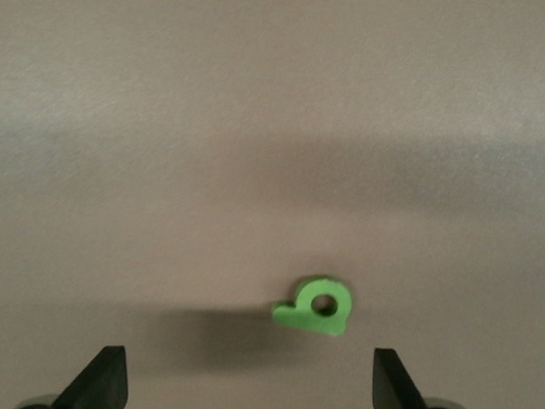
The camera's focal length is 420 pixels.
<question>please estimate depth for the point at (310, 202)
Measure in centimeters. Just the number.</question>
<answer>18.1</answer>
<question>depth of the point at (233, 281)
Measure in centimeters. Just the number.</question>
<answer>18.5</answer>
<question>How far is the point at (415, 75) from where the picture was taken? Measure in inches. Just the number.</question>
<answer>6.9</answer>
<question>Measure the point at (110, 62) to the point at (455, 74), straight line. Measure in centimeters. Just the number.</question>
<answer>14.2</answer>
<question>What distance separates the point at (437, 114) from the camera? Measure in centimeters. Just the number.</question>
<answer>17.7</answer>
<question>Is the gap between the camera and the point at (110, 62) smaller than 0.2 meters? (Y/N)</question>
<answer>Y.</answer>
